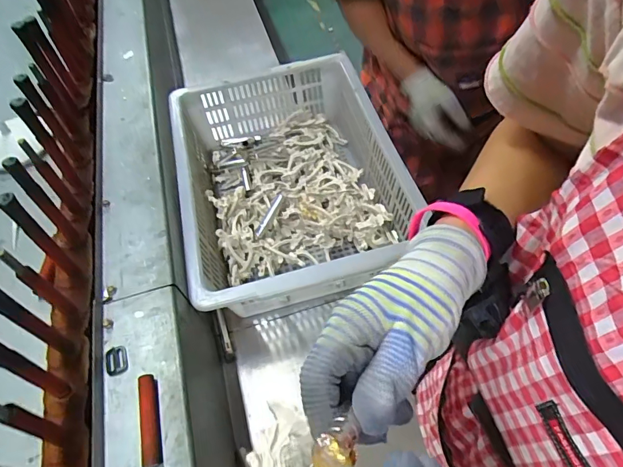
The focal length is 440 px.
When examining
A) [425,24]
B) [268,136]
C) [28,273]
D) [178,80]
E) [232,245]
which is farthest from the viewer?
[178,80]

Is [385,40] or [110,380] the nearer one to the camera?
[110,380]

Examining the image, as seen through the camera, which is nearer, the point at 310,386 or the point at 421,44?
the point at 310,386

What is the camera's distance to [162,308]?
1.757 ft

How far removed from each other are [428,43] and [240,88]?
1.278 ft

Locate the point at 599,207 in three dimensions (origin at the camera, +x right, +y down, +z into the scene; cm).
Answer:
(15.0, -1.4, 22.7)

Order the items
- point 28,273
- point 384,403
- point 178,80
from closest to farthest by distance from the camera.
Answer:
point 384,403
point 28,273
point 178,80

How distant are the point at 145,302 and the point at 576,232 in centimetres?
47.3

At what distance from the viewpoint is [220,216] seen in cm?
77.9

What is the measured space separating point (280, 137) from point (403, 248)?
0.427 metres

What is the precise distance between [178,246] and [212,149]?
387 mm

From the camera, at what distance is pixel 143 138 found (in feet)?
2.320

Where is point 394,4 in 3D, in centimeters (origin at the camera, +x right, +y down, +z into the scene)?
(12.0, -33.3, 63.7)

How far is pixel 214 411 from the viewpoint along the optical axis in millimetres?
621

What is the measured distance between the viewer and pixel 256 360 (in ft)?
2.263

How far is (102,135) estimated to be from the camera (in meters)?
0.714

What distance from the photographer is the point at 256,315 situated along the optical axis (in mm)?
720

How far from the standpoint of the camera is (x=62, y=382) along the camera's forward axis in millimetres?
453

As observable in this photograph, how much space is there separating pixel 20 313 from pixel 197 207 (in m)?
0.336

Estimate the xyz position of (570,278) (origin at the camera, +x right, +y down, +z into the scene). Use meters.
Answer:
(0.146, 0.026, 0.247)

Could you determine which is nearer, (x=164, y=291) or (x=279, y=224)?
(x=164, y=291)

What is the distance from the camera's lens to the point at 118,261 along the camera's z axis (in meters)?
0.584

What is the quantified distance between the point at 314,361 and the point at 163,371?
1.028 feet
